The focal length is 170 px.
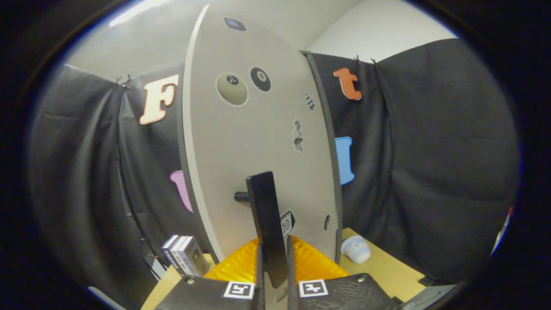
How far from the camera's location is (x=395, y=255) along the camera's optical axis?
2.645ft

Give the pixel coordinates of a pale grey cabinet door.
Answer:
(254, 149)

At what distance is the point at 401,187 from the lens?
86.5 cm

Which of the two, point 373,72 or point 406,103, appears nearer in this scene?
point 406,103

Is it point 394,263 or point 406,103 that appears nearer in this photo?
point 394,263

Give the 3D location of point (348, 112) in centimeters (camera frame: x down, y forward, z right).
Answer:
(-30.4, 91.3, 43.0)

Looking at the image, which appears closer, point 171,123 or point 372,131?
point 171,123

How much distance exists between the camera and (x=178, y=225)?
2.294ft

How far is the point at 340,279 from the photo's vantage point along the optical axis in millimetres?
58

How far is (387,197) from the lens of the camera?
3.141ft

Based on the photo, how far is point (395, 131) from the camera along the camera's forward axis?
903 millimetres

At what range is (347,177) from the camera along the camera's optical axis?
909 mm

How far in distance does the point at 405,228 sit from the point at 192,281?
50.56 inches

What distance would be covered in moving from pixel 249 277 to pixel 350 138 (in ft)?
3.203

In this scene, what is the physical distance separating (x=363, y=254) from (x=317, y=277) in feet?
2.319

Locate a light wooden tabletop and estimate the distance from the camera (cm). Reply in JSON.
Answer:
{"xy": [387, 276], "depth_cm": 37.5}

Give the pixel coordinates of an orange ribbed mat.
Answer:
(244, 263)

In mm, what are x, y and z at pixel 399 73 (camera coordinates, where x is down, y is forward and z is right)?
(-671, 764, 816)

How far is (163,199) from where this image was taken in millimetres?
691

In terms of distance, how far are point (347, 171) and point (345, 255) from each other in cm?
53.6

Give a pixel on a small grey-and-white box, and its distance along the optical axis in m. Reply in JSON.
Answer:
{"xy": [183, 255], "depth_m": 0.484}
